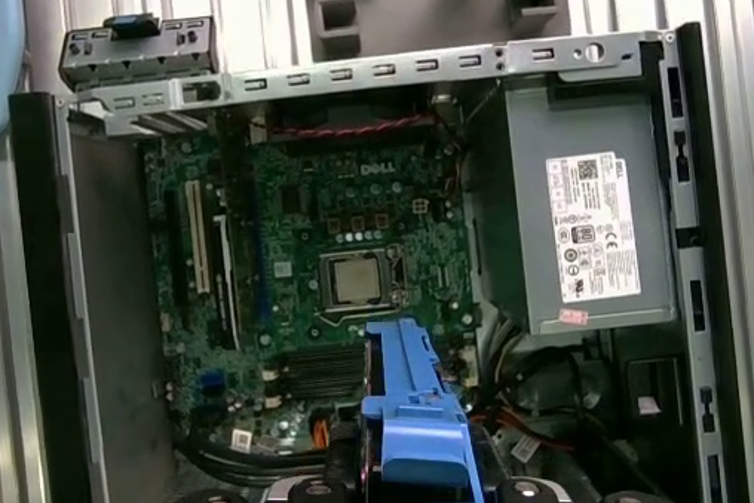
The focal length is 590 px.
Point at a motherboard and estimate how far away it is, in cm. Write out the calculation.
Position in the image: (294, 239)
Edge pixels: (158, 297), (471, 267)
Size in the image = √((471 - 158)² + (297 - 267)²) = 314 px
Real size ≈ 24.3 cm
Distance = focal length × real size / size in the image = 590 × 24.3 / 314 = 45.7 cm
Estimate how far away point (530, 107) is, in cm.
31.4
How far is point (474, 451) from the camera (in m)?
0.134
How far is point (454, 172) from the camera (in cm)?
45.4
